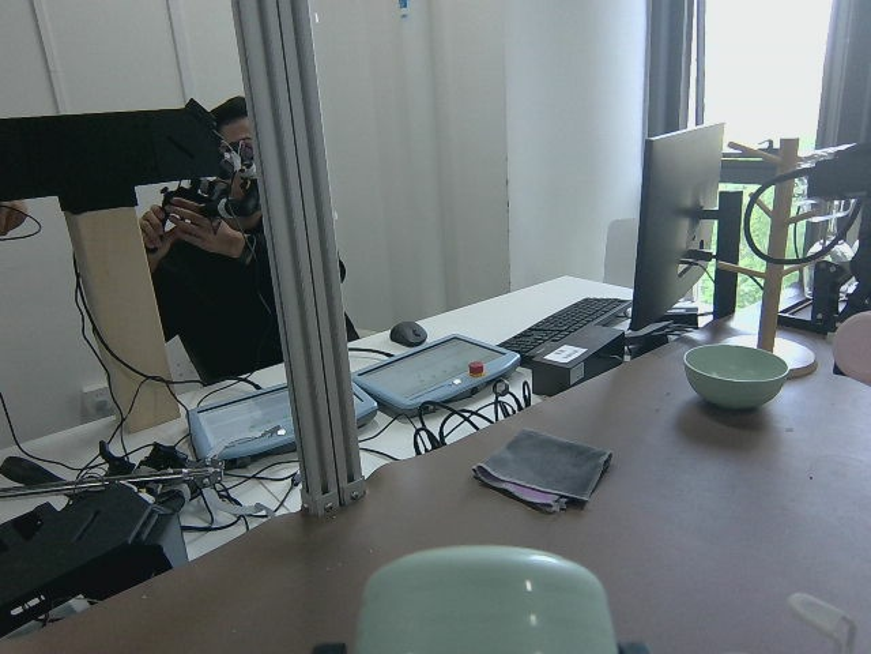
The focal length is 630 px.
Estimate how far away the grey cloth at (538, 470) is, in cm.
73.9
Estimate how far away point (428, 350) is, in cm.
136.3
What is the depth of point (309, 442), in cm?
66.2
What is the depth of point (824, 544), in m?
0.60
